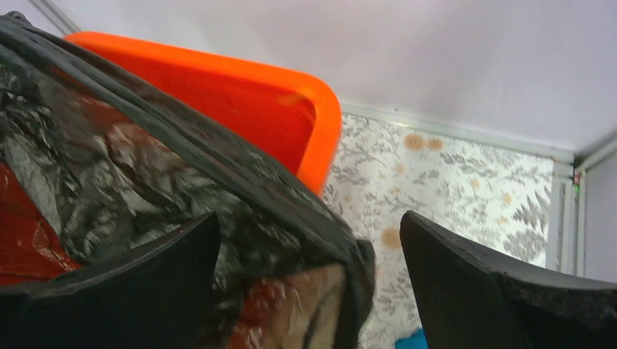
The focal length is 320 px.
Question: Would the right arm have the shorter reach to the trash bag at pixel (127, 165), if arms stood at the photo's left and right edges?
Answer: no

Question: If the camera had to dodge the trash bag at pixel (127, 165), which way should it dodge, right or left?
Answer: right

